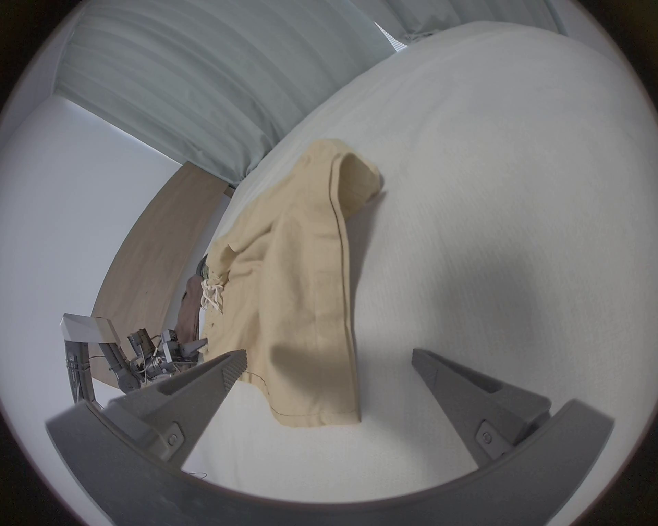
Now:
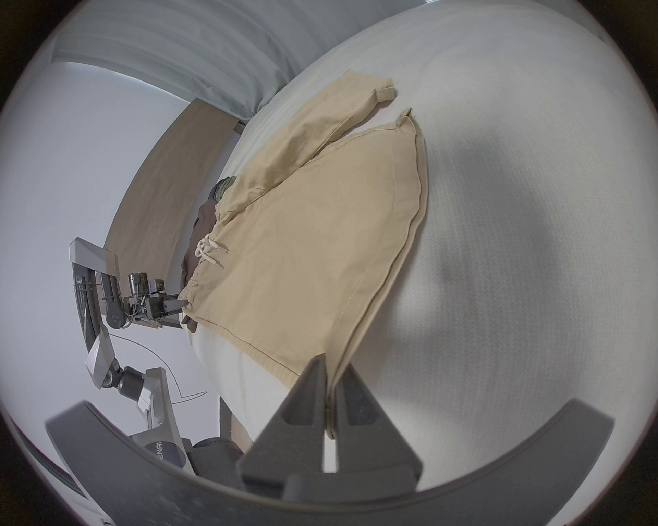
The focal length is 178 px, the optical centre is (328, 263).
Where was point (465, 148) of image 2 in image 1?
[482, 286]
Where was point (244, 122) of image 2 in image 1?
[234, 186]
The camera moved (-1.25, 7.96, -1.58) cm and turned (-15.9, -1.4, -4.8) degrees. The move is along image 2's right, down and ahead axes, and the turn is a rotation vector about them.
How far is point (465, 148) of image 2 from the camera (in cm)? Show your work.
Same point in image 1: (482, 286)
Lens distortion: too large to triangulate
Depth ≈ 9.2 cm
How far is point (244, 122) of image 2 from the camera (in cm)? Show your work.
Same point in image 1: (234, 186)
Lens distortion: too large to triangulate
Depth ≈ 105.4 cm
